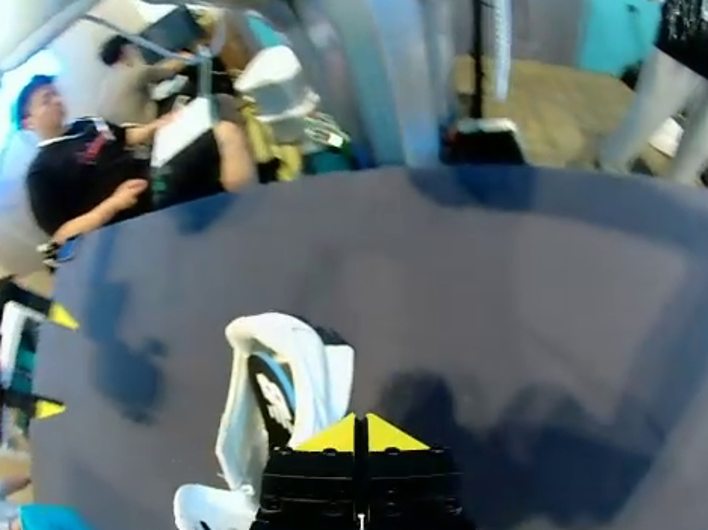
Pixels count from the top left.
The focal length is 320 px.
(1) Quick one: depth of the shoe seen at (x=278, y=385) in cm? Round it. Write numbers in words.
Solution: twenty-three centimetres
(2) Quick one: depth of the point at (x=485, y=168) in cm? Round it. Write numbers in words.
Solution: thirty-seven centimetres
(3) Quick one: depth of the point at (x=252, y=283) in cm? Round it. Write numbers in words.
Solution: thirty-nine centimetres
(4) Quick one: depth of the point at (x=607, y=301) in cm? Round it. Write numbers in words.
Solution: twenty-six centimetres
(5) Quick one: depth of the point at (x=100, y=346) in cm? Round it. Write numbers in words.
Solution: forty-four centimetres
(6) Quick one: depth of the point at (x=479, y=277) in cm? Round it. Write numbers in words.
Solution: thirty-one centimetres
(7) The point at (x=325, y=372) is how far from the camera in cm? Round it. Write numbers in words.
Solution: twenty-six centimetres
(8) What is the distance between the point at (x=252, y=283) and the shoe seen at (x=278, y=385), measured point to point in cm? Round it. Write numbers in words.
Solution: eighteen centimetres
